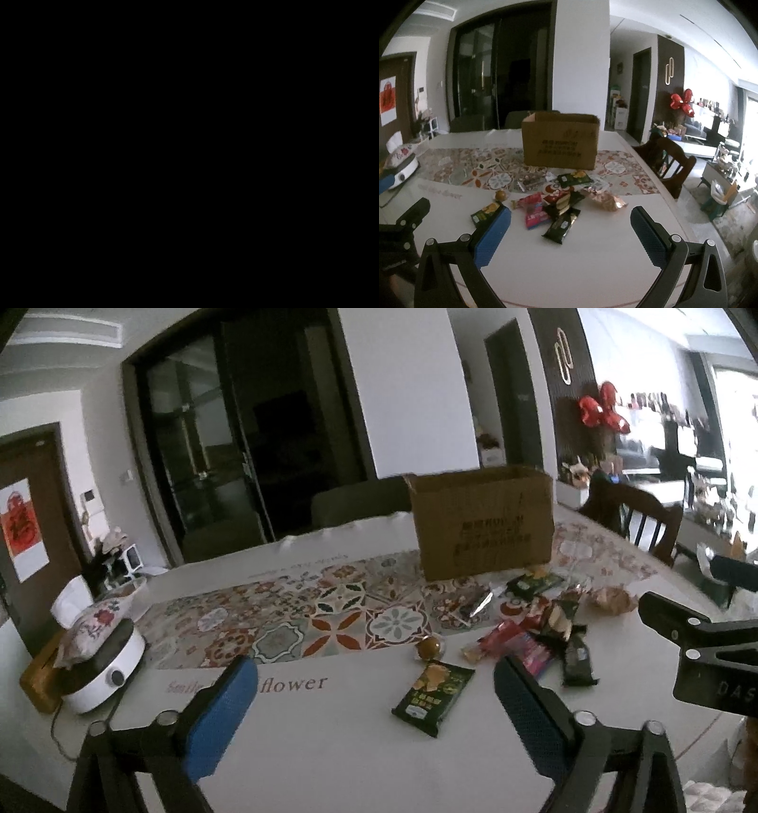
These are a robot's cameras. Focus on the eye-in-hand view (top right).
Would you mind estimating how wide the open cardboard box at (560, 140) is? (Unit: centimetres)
22.7 cm

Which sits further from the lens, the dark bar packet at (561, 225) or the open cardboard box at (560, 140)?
The open cardboard box

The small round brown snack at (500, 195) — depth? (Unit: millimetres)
320 mm

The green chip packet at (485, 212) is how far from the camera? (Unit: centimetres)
26.7 cm

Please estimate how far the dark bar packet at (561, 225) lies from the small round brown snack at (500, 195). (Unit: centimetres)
16.9 cm

